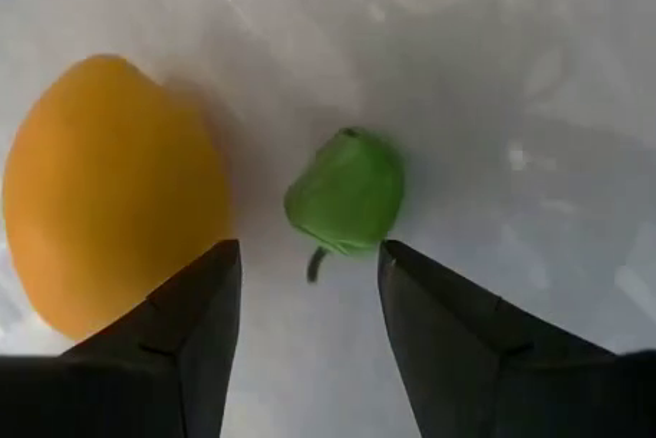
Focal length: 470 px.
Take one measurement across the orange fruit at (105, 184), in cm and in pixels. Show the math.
Real size ≈ 6.2 cm
Edge pixels: (10, 255), (202, 113)
Apparent size = √((202 − 10)² + (255 − 113)²) = 239 px
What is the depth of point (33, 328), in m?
0.188
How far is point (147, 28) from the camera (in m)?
0.146
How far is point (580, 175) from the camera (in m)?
0.124
